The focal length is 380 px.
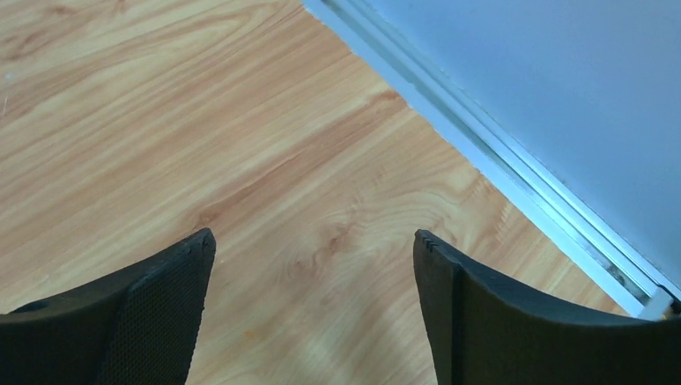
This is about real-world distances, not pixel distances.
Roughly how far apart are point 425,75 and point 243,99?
149 millimetres

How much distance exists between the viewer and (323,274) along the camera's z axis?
201mm

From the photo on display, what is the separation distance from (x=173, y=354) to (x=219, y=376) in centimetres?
7.7

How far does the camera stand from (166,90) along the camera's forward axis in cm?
23.3

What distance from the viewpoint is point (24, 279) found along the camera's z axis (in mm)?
180

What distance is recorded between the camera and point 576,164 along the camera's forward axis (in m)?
0.28

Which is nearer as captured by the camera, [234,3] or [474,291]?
[474,291]

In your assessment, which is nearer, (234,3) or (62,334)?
(62,334)

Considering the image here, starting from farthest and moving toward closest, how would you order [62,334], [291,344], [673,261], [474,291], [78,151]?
[673,261] → [78,151] → [291,344] → [474,291] → [62,334]

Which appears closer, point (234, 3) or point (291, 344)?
point (291, 344)

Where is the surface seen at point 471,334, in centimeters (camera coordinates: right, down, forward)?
(3.1, 3.4, 9.1)

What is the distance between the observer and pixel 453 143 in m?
0.25

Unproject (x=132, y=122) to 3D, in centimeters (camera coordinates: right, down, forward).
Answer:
(-12.4, -4.2, 22.1)

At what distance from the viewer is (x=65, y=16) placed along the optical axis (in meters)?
0.24

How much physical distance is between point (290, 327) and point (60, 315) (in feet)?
0.43

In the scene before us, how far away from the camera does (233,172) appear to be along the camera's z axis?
0.22 m

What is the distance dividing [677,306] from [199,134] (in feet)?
1.07

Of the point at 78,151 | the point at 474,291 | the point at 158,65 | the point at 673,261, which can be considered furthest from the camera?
the point at 673,261

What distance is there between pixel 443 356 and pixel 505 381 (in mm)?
40

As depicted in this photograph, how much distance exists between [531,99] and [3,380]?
1.007ft

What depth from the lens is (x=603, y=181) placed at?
272 millimetres

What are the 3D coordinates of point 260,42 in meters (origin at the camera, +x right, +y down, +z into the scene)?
(-0.055, -0.103, 0.258)

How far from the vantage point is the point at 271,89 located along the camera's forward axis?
24.4cm
